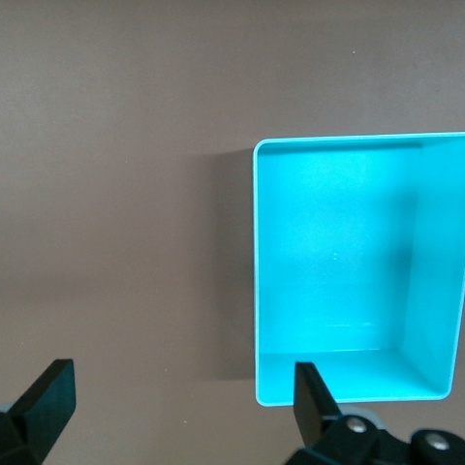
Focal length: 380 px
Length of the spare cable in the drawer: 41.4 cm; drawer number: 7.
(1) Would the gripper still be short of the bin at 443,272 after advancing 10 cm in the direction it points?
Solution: yes
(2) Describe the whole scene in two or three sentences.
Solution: A bright turquoise, open-topped rectangular container sits on a plain grey-brown surface, on the right side of the view and partly cut off by the edge. It looks empty and casts a shadow to its left. Two black gripper fingers reach in from the bottom of the picture.
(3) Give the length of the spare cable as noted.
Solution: 41.4 cm
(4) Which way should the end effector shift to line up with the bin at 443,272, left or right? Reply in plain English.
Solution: In the photo, the bin at 443,272 is found to the right of the gripper.
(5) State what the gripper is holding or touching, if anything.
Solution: It isn't holding anything.
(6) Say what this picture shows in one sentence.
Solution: The picture shows an empty-looking bright blue bin on a plain grey-brown surface, with a black gripper's fingers at the bottom edge.
